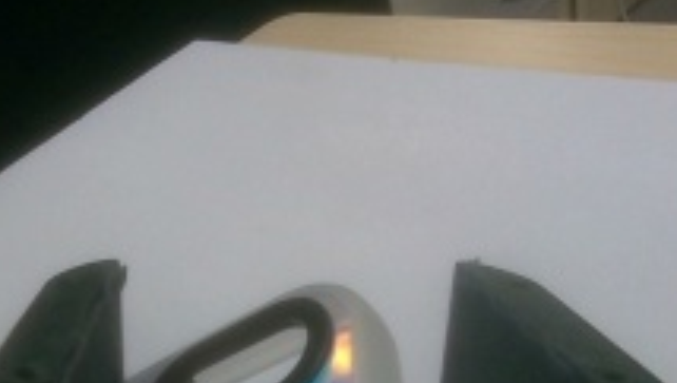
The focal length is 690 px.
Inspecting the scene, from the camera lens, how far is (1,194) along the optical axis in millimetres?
423

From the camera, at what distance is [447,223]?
30.3cm

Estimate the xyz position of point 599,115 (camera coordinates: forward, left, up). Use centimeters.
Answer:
(34.5, -11.7, 3.3)

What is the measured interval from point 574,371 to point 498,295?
0.02 metres

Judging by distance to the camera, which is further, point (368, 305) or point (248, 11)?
point (248, 11)

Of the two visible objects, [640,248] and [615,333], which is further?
[640,248]

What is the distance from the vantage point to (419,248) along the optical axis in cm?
29.2

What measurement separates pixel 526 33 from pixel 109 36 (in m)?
0.83

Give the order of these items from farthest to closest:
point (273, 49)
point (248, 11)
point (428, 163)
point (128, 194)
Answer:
point (248, 11) → point (273, 49) → point (128, 194) → point (428, 163)

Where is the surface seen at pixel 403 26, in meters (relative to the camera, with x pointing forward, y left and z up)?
(0.528, -0.044, 0.118)

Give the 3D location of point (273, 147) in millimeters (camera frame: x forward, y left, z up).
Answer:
(391, 37, 25)

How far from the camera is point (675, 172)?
0.978ft

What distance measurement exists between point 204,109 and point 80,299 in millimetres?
382

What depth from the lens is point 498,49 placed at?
0.46 meters

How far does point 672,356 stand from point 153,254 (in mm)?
220

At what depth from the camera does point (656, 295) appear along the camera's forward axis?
0.24 m

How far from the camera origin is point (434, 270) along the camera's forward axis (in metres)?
0.28

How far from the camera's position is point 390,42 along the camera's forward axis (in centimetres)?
51.0

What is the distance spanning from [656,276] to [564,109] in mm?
123

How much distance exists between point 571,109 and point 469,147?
0.05m

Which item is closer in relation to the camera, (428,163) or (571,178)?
(571,178)

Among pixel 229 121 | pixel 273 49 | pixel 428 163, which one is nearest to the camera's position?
pixel 428 163

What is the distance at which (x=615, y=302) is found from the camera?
0.810 feet
